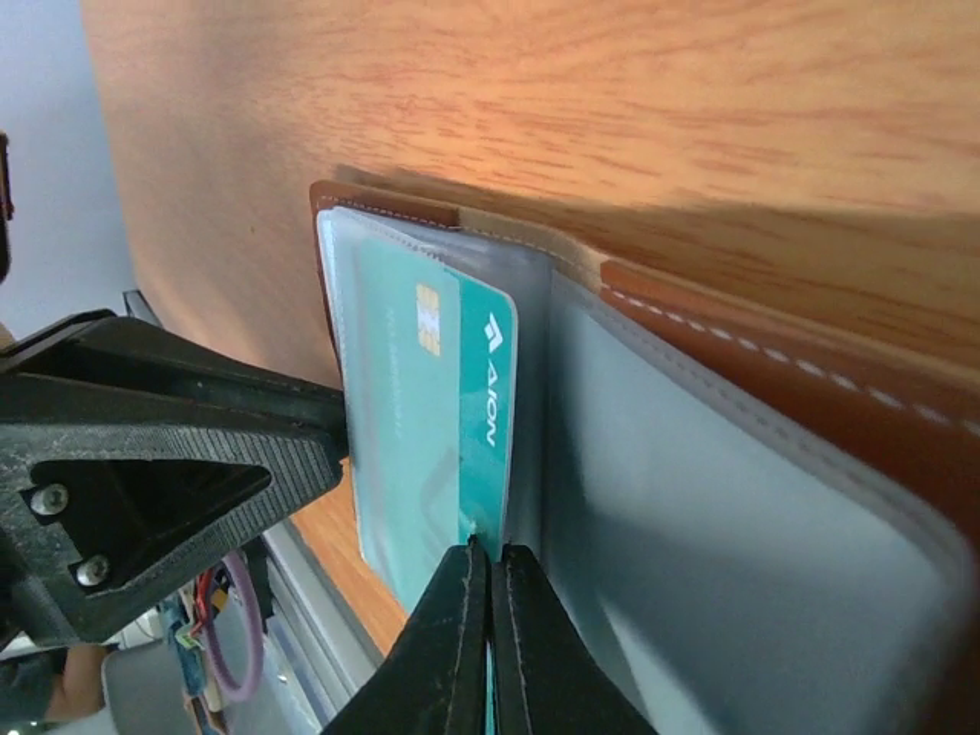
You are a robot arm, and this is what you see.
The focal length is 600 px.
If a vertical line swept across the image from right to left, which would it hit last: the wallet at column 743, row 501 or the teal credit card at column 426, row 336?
The teal credit card.
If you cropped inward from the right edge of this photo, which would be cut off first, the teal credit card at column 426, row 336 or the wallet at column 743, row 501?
The wallet.
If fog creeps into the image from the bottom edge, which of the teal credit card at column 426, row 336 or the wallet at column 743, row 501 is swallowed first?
The wallet.
